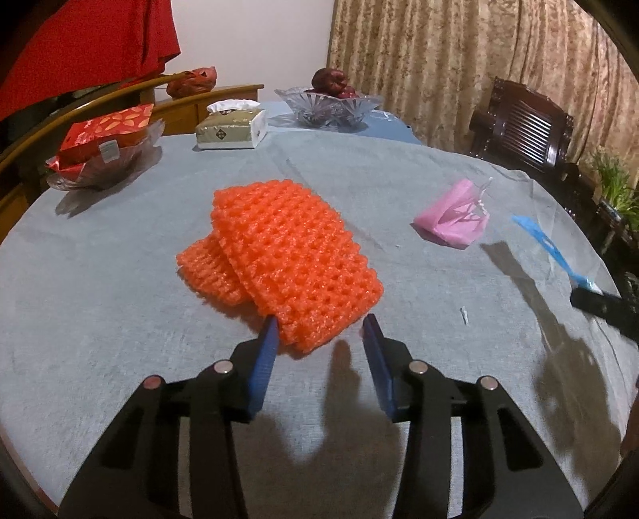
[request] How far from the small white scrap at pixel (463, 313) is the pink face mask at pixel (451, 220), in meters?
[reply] 0.114 meters
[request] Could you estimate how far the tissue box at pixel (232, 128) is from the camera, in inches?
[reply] 14.1 inches
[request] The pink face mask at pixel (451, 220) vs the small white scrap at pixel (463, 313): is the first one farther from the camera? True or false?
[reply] true
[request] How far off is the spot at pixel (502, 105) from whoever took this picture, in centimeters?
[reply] 114.4 centimeters
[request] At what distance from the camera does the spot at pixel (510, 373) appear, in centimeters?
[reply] 12.3 centimeters
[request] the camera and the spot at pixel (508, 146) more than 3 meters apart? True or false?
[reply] false
